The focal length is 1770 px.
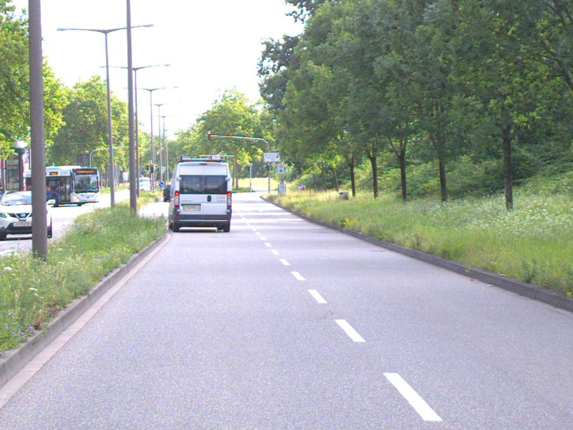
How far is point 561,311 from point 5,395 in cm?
1091

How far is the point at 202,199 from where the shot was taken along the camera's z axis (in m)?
62.4

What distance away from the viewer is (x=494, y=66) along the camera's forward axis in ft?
138

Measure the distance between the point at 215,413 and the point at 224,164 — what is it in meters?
50.6

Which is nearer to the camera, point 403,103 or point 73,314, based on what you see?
point 73,314

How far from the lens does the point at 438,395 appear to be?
43.2 feet

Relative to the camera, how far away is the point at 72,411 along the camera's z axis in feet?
39.8

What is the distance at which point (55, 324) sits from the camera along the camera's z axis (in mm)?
15154

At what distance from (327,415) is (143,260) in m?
21.1

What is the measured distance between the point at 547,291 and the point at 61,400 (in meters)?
13.3

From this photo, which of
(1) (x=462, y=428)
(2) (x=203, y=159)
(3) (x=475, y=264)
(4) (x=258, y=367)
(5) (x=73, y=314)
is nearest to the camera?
(1) (x=462, y=428)

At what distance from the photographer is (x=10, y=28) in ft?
253

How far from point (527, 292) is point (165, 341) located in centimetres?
1025

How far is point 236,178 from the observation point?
62661 millimetres

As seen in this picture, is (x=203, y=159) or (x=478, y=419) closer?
(x=478, y=419)

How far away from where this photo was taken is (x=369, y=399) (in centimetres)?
1284

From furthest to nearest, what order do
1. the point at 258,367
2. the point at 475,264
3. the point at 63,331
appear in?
1. the point at 475,264
2. the point at 63,331
3. the point at 258,367

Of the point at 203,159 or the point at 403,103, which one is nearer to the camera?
the point at 203,159

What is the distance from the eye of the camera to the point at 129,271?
94.3 ft

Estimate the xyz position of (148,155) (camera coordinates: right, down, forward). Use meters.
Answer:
(-4.82, -2.06, 61.46)

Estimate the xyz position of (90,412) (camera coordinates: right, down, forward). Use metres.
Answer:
(-1.34, 1.34, 12.04)

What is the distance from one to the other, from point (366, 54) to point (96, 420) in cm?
5796

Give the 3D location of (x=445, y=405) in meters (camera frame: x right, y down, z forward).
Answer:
(1.13, 1.34, 12.56)
